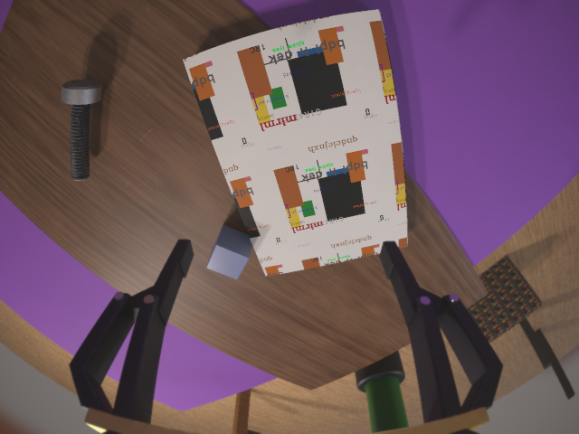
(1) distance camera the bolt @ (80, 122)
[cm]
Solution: 19.4cm.
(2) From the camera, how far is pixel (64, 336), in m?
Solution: 0.433m.
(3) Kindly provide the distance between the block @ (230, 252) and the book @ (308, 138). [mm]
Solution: 122mm.
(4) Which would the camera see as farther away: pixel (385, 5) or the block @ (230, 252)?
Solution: The block @ (230, 252).
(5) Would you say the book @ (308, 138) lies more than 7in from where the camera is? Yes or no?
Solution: Yes.
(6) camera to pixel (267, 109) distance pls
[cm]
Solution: 20.5cm.
